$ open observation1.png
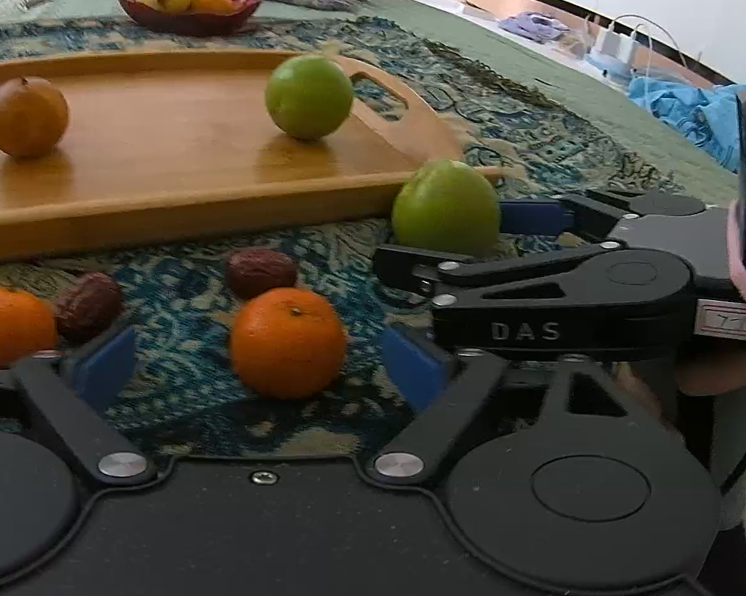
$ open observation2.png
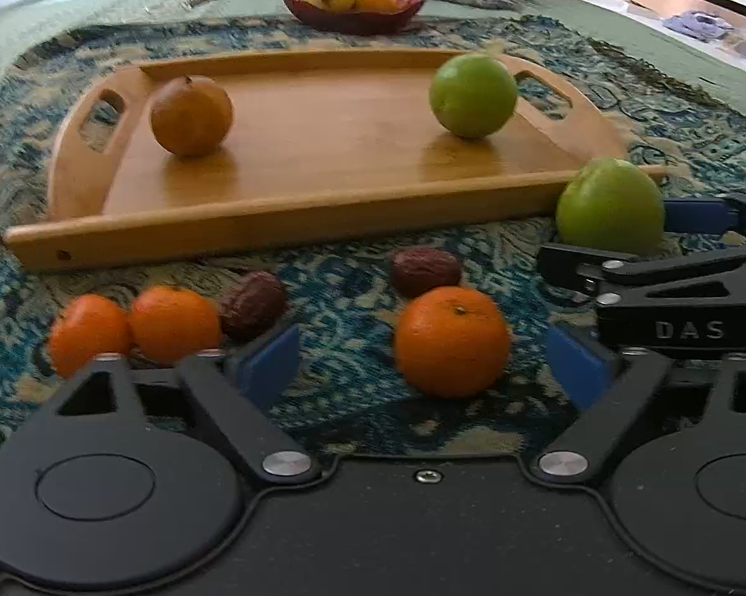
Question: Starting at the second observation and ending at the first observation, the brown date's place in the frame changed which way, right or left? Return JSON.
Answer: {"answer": "left"}

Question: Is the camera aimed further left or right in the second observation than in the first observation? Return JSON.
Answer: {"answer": "left"}

